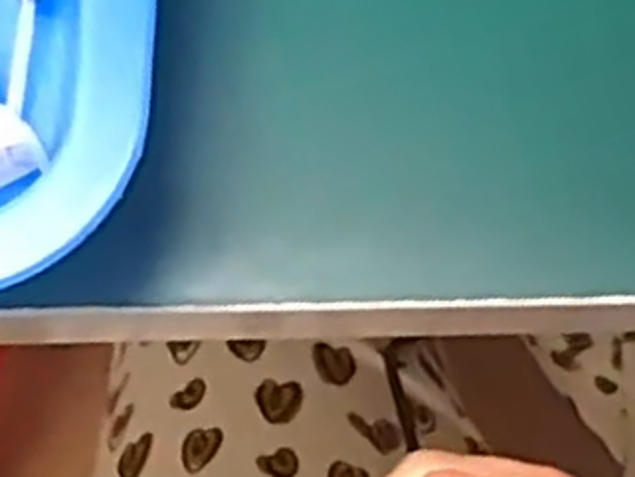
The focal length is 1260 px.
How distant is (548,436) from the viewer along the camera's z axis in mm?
625

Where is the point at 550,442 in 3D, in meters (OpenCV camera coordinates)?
(0.117, 0.102, 0.623)

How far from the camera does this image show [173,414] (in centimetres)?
48.7

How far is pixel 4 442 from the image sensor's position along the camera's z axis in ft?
3.074

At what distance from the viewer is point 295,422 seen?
1.559 ft

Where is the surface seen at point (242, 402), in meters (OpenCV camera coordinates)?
(-0.029, 0.063, 0.481)

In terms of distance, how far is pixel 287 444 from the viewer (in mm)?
469

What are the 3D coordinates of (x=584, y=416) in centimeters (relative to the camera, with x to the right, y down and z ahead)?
(13.4, 8.9, 62.5)

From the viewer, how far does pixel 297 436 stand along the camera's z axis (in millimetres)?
473

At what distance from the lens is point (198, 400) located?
48.7cm

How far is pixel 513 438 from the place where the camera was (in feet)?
2.063

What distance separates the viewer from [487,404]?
2.102 feet
